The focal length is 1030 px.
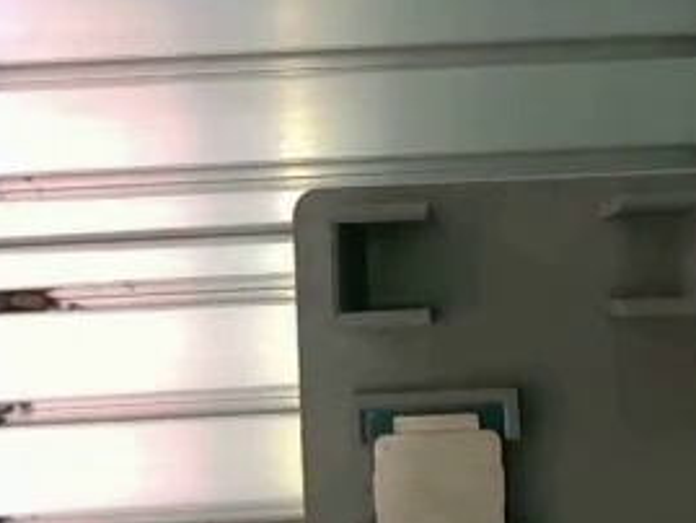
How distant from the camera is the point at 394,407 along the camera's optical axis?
0.345 meters

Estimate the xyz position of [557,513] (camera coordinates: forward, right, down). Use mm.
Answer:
(351, 73, 87)

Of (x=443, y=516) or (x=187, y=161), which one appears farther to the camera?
(x=187, y=161)

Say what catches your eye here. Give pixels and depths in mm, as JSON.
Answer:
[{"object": "cpu", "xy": [438, 490], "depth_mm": 340}]

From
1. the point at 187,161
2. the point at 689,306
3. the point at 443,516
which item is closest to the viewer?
the point at 689,306

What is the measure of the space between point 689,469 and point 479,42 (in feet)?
0.549

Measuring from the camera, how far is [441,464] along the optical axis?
1.116 feet

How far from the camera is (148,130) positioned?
1.222 feet

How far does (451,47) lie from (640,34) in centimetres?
6.8

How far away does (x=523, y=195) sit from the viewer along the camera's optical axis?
0.351 metres

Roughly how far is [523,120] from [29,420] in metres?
0.204

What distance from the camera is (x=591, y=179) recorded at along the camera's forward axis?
34.9 centimetres

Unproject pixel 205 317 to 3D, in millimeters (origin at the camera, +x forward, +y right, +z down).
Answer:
(370, -49, 19)

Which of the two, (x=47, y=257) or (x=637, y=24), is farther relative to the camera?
(x=47, y=257)

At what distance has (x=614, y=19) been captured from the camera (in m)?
0.354

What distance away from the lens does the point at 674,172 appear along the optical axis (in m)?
0.350

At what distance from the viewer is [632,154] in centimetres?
35.4

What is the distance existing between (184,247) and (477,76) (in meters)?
0.120
